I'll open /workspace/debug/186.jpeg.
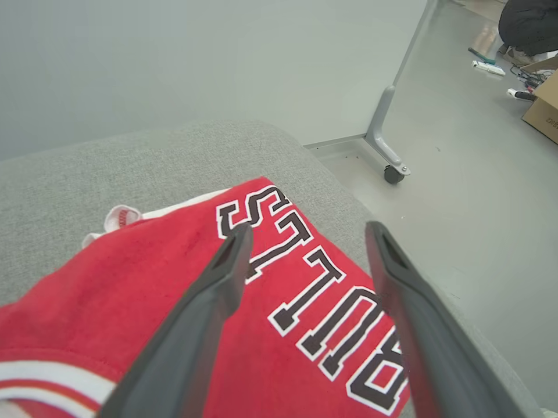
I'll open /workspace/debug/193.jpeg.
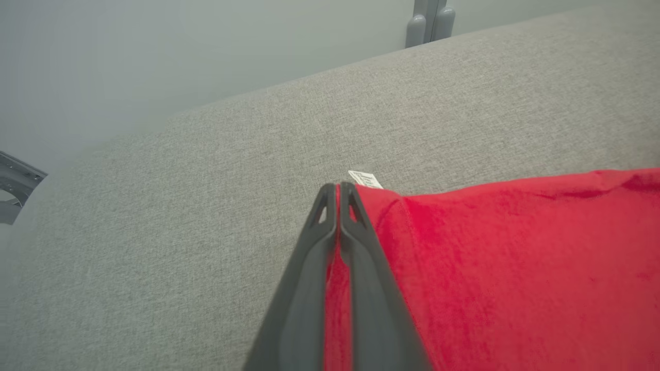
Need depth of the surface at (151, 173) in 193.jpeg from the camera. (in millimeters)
220 mm.
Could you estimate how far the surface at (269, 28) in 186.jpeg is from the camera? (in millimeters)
Depth: 568 mm.
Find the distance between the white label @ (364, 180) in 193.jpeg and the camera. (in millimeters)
Roughly 179 mm.
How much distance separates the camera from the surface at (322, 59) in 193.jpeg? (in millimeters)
Approximately 529 mm.
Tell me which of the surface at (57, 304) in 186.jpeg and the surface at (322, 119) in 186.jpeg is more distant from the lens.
My answer is the surface at (322, 119) in 186.jpeg.
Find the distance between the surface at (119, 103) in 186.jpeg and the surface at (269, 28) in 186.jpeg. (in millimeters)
Just about 322 mm.
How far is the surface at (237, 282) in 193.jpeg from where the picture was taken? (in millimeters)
158 mm from the camera.
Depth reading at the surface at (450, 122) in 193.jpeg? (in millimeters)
Somewhere near 197 mm.
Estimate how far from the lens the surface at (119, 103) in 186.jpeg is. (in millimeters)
Estimated at 537 mm.
